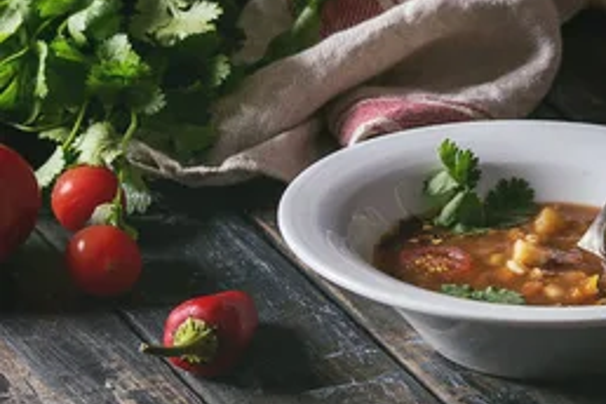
From where this photo was taken, how far away is the cilantro leaf garnish near (466, 198)? Tell me briefly. Answer: Roughly 1.46 m from the viewpoint.
how far apart the cilantro leaf garnish near (466, 198) and the white ceramic bowl near (564, 172)
Answer in a sentence. Answer: It's about 0.06 m.
